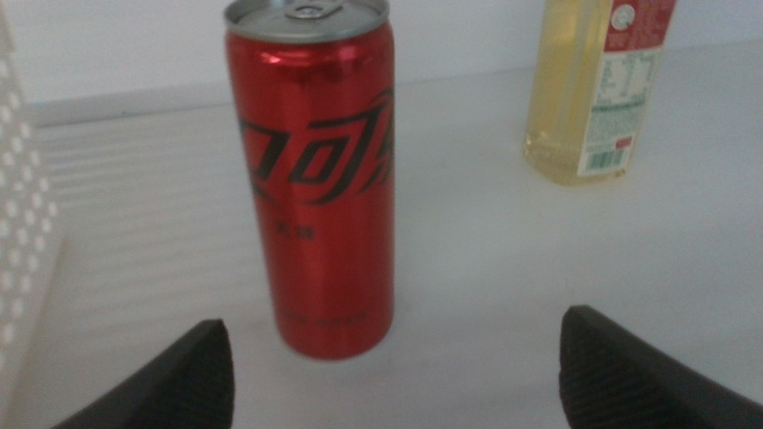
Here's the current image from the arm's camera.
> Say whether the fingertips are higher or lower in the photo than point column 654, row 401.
higher
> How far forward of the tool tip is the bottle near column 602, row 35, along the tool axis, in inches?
about 8.3 inches
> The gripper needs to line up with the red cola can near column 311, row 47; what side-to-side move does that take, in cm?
2.4 centimetres left
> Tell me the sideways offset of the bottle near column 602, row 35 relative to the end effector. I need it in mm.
117 millimetres right
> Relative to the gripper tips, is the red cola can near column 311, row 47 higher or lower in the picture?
higher
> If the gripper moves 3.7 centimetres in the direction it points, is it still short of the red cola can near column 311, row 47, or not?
yes
